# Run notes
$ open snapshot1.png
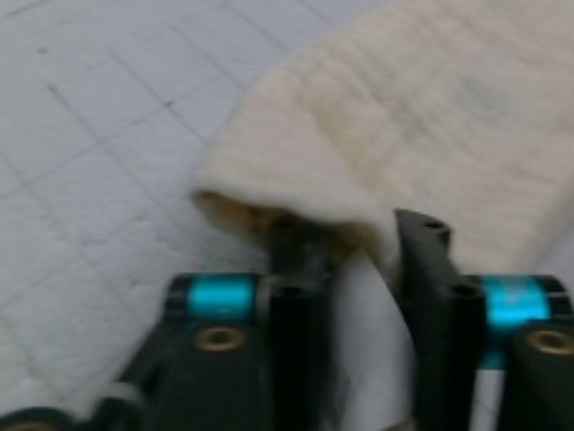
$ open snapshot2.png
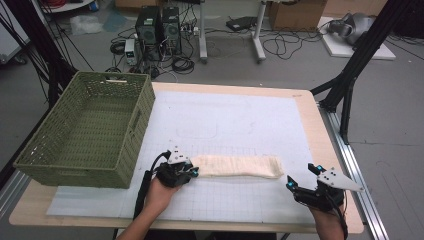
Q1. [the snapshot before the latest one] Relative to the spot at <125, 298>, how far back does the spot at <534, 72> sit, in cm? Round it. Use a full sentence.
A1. The range offset of the spot at <534, 72> beyond the spot at <125, 298> is 4 cm.

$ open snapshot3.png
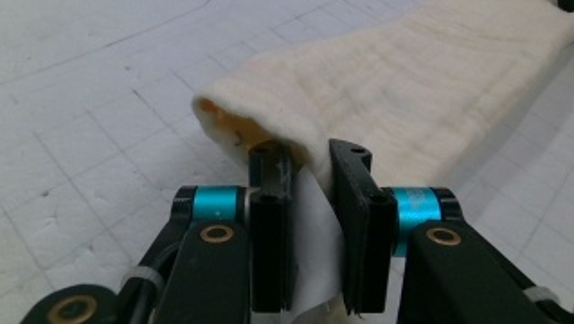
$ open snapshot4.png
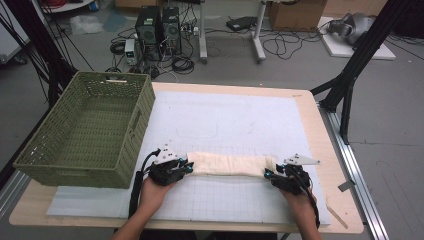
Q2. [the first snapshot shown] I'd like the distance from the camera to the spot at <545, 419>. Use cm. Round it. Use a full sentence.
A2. The spot at <545, 419> appears at a camera distance of 5 cm.

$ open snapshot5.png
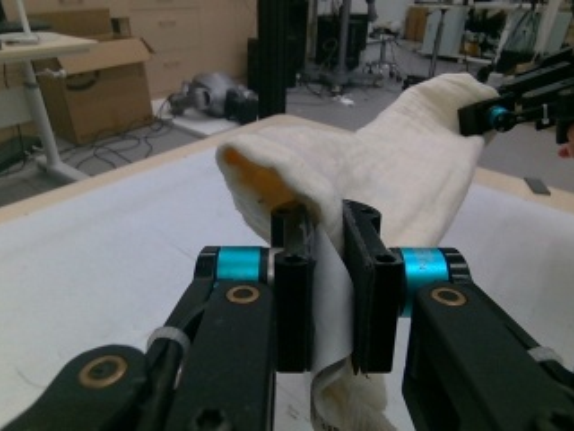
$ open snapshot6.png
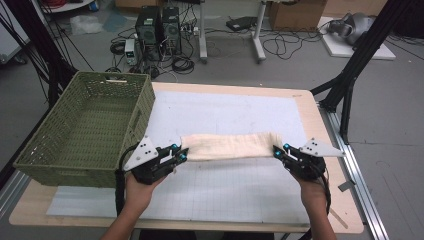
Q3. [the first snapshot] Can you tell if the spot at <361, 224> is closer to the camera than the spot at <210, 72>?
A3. Yep.

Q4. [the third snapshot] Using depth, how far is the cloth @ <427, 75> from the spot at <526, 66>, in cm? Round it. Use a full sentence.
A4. A string stretched from the cloth @ <427, 75> to the spot at <526, 66> would measure 6 cm.

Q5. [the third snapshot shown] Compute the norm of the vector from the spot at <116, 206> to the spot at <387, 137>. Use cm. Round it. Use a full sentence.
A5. The vector from the spot at <116, 206> to the spot at <387, 137> has a length of 10 cm.

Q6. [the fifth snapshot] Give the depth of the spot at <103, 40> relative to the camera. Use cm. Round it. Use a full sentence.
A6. The distance between the lens and the spot at <103, 40> is 224 cm.

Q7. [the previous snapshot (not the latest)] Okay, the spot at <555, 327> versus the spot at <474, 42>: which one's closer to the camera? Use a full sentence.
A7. In the depth comparison of the spot at <555, 327> and the spot at <474, 42>, the closer one is the spot at <555, 327>.

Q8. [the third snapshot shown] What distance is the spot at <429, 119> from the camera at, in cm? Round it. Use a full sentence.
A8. Measured from the camera, the spot at <429, 119> is 15 cm away.

